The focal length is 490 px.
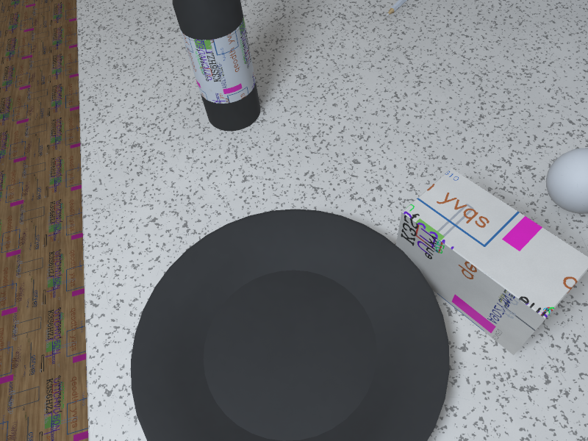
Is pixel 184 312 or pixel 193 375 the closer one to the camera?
pixel 193 375

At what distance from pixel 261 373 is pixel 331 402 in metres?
0.058

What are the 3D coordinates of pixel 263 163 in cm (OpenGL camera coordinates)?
(-3.1, 5.9, -50.3)

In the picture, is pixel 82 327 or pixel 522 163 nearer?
pixel 522 163

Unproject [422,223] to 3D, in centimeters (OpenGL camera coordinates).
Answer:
(9.5, -0.2, -36.1)

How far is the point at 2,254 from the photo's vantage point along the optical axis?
150.9 centimetres

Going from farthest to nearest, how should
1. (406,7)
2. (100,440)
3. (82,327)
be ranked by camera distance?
(82,327)
(406,7)
(100,440)

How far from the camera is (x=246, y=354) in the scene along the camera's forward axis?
0.387 m

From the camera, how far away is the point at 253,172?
497 mm

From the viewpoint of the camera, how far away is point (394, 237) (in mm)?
440

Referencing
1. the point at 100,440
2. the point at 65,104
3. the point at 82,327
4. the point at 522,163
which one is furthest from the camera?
the point at 65,104

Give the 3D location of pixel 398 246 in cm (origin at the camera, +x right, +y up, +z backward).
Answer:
(8.7, -2.2, -40.7)

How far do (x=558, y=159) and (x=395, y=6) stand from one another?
0.312 m

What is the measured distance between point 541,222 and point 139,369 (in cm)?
36.1

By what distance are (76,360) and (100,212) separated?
3.205ft

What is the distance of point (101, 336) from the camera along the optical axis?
0.410m

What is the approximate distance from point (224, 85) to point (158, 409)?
299 mm

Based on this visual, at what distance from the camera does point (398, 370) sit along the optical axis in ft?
1.199

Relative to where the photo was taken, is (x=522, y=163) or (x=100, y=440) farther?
(x=522, y=163)

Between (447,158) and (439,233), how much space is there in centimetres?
15.7

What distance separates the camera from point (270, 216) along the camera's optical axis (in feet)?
1.431

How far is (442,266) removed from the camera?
372mm

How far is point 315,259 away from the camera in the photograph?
0.426 meters
